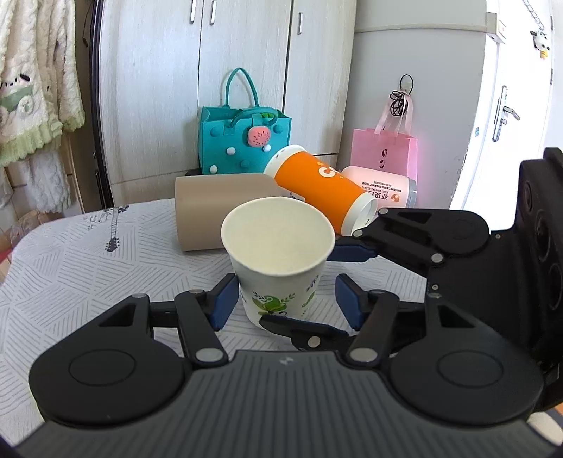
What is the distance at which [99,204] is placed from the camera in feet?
3.445

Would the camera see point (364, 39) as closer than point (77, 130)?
No

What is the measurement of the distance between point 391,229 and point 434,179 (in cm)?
81.5

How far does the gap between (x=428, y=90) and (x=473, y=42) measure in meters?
0.276

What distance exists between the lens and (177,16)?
2.062 feet

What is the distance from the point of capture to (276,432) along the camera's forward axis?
34 millimetres

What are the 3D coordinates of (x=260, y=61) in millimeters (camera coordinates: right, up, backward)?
(-90, 586, -866)

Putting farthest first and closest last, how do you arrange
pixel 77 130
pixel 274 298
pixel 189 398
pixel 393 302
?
pixel 77 130
pixel 274 298
pixel 393 302
pixel 189 398

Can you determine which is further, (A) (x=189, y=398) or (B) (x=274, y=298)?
(B) (x=274, y=298)

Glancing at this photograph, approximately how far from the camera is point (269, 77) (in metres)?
0.917

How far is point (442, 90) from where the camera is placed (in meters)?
0.715

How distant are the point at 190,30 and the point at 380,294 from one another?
94.8 cm

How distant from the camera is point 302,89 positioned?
1014mm

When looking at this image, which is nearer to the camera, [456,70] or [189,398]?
[189,398]

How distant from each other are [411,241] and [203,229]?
0.574 feet

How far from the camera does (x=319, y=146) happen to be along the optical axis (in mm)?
1211

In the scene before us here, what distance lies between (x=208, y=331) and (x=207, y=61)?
938 mm

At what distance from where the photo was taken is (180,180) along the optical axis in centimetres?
23.6

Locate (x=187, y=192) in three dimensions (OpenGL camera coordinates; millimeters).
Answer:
(-88, 22, -228)

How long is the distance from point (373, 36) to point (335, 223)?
109.3 centimetres

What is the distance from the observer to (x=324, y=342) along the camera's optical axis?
0.424 feet

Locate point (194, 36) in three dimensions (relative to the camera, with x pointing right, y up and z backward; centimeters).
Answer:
(-30.6, 61.2, -70.0)

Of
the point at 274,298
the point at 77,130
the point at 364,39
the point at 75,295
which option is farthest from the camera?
the point at 364,39
